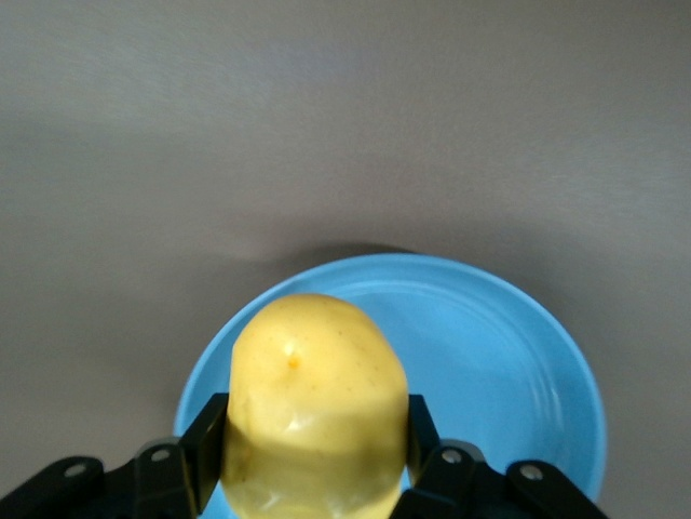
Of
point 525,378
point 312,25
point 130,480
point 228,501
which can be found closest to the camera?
point 130,480

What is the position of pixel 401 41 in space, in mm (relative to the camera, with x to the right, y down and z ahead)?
(23, -95, 180)

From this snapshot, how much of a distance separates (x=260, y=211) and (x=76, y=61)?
10.3 cm

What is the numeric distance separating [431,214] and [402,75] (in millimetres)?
63

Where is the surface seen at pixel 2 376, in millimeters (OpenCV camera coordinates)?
(-176, 59, 211)

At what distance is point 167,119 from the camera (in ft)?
0.611

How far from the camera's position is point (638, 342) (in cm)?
20.9

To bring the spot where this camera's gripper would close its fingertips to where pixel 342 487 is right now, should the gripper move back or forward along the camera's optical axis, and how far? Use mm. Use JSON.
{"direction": "back", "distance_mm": 38}

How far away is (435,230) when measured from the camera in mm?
197

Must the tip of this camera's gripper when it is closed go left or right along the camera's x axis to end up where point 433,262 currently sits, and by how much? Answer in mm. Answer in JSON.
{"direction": "right", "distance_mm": 47}

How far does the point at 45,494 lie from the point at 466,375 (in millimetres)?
168

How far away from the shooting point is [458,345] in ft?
0.660

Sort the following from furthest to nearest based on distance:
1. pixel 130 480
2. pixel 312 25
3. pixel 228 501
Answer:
pixel 312 25 > pixel 228 501 > pixel 130 480

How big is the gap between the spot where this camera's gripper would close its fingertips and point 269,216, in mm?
90

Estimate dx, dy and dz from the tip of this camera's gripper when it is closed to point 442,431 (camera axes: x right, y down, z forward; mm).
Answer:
(59, 27, 48)

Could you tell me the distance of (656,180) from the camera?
0.193m

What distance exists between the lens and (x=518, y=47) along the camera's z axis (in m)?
0.181

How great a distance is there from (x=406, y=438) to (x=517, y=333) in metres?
0.086

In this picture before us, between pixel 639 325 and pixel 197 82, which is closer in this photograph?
pixel 197 82

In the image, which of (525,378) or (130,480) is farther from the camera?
(525,378)

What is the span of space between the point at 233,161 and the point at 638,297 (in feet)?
0.675

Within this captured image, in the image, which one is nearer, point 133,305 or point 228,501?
point 228,501

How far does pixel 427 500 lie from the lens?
0.090 m

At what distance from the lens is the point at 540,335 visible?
19.1cm

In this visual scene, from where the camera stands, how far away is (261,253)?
0.198m

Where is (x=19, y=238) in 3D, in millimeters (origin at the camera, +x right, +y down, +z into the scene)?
(-156, -11, 197)

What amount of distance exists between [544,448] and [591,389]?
0.043m
